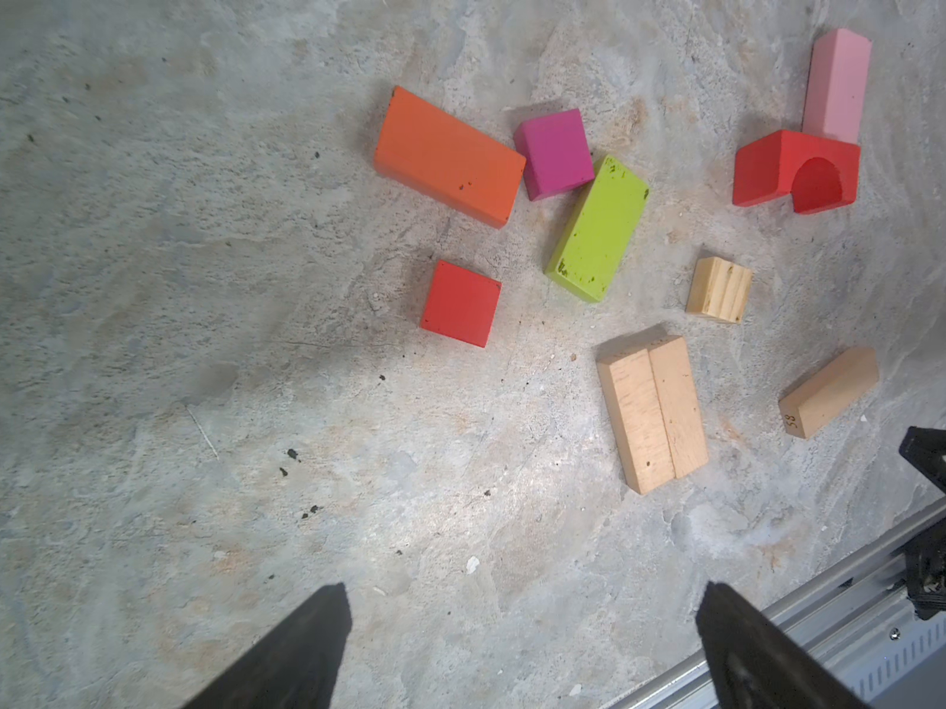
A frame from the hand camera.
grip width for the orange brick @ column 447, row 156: 33 mm.
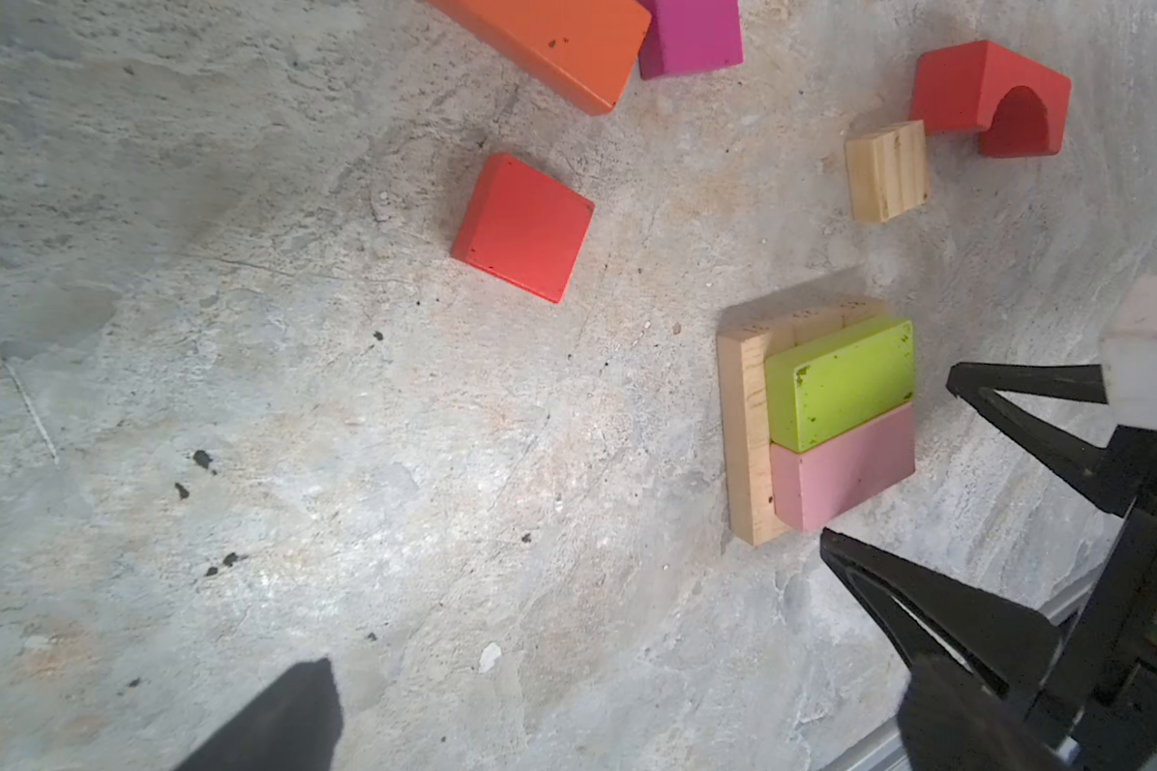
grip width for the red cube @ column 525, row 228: 33 mm.
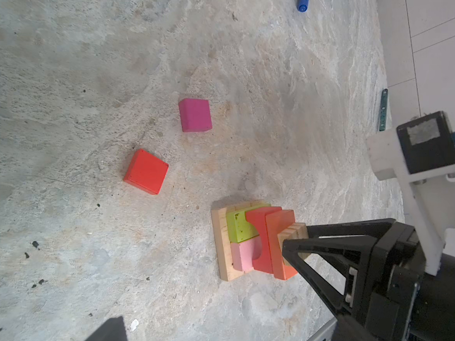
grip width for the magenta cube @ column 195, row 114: 33 mm.
